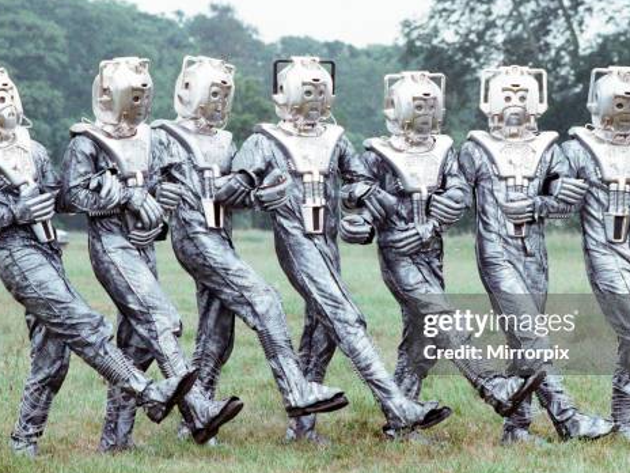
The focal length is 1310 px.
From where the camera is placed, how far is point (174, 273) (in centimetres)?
2815

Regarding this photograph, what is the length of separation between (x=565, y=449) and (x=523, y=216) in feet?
5.98

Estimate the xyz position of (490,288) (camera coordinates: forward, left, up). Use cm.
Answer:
(1036, -140, -42)

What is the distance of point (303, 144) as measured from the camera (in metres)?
10.3

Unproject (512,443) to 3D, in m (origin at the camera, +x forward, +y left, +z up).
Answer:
(10.32, -1.56, -1.64)

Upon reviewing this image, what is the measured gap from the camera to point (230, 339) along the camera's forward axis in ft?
35.1

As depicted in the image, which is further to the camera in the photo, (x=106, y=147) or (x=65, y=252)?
(x=65, y=252)

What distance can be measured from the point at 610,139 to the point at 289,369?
3178 mm

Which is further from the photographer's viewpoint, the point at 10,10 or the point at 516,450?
the point at 10,10

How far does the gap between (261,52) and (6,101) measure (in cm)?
6589

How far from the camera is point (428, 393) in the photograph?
13.2 metres

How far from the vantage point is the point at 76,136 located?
9.81 m

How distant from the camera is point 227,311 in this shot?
10571mm

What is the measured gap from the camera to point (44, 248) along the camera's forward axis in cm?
958

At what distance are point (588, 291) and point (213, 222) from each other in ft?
41.8

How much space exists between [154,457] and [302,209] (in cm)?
220

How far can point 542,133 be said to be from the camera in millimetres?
10534

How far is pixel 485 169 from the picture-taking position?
10469 mm

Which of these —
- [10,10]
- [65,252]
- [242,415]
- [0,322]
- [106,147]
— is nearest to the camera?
[106,147]

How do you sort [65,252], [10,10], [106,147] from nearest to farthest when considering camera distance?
[106,147] < [65,252] < [10,10]

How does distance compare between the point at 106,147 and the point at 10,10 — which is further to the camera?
the point at 10,10

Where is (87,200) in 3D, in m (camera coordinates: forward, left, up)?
(9.60, 1.67, 0.26)

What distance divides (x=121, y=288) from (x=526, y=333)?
3133mm
